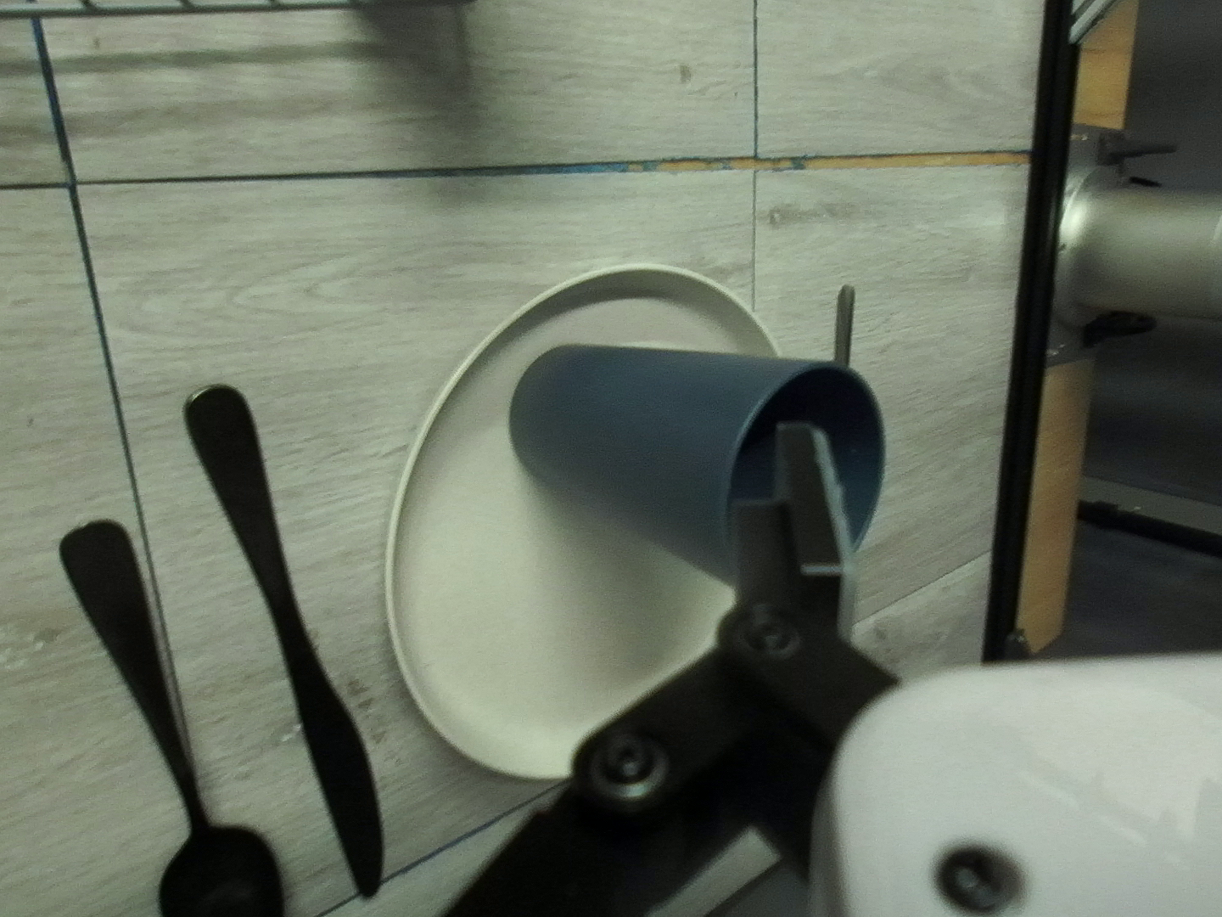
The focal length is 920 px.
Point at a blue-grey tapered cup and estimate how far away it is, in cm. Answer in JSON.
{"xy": [640, 421], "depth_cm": 33.6}
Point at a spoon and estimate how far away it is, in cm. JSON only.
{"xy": [221, 877], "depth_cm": 34.9}
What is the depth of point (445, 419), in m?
0.383
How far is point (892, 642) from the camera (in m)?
0.684
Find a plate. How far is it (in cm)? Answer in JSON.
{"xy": [550, 612], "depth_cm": 44.5}
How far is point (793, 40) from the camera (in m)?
0.479
